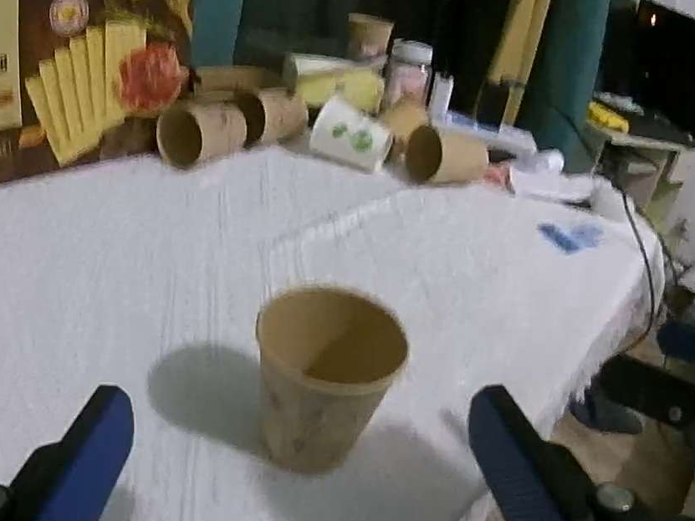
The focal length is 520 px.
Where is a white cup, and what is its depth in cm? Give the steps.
Pixel: (344, 135)
Edges: (316, 120), (389, 149)
Apparent size = sqrt((389 - 316)^2 + (149 - 120)^2) = 79 px
Physical size: about 9.0 cm
Distance = focal length * physical size / apparent size = 520 * 9.0 / 79 = 59.2 cm
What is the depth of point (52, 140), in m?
0.48
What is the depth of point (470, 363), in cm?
35.4
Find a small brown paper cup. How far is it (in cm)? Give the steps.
Pixel: (195, 135)
Edges: (156, 135), (246, 135)
Apparent size = 246 - 156 = 90 px
Physical size: about 10.1 cm
Distance = focal length * physical size / apparent size = 520 * 10.1 / 90 = 58.4 cm
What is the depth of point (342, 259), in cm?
44.2
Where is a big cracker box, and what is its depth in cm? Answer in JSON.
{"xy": [33, 52], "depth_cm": 42.0}
